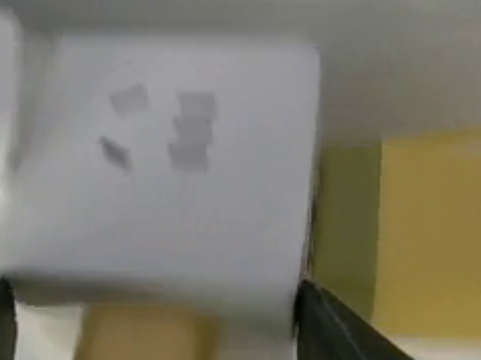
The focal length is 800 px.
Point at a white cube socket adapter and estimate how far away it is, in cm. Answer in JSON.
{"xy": [160, 183], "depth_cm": 13.7}
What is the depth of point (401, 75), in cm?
19.5
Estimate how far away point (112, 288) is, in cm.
13.1
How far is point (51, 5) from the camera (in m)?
0.20
